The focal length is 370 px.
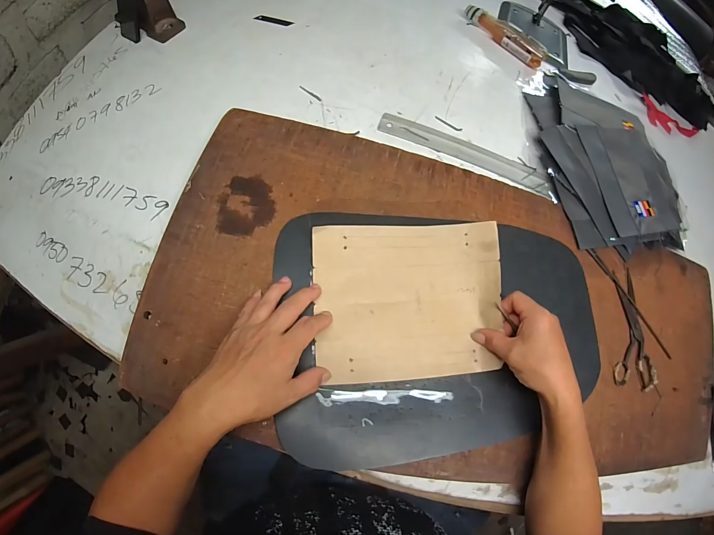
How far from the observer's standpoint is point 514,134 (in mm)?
547

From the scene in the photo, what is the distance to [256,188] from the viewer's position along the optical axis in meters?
0.439

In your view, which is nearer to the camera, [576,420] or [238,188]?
[576,420]

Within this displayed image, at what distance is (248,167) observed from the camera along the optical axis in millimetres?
447

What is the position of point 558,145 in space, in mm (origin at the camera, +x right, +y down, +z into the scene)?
(327, -200, 516)

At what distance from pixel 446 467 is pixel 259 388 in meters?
0.224

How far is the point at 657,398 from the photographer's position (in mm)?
408

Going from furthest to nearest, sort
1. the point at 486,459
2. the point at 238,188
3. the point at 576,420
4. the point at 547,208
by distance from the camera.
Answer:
the point at 547,208 → the point at 238,188 → the point at 486,459 → the point at 576,420

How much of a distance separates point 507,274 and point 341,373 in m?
0.244

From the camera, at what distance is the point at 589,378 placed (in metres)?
0.407

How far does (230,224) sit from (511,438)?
41.9 centimetres

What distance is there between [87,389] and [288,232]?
118.3 centimetres

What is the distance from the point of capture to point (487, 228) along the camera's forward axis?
16.20 inches

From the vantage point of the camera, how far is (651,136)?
62.1cm

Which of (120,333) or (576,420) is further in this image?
(120,333)

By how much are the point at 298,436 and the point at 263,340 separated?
0.374 feet

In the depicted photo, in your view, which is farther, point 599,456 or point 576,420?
point 599,456

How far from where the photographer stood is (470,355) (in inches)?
15.80

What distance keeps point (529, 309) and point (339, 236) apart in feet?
0.733

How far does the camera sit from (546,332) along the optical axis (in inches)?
13.39

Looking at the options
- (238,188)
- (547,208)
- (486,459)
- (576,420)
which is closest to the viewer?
(576,420)

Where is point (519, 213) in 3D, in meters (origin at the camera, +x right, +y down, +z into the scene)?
(0.225, -0.075, 0.475)

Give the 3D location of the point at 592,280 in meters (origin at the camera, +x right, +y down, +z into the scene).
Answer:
(0.338, 0.021, 0.456)
